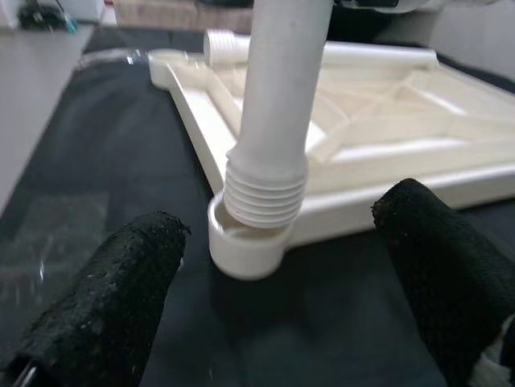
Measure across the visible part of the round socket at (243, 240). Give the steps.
True size ≈ 5.4 cm
Edges: (208, 224), (282, 259)
Size in pixels = √((282 - 208)² + (259 - 224)²) = 82 px
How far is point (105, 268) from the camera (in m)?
0.064
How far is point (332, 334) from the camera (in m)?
0.188
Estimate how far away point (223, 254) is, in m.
0.199
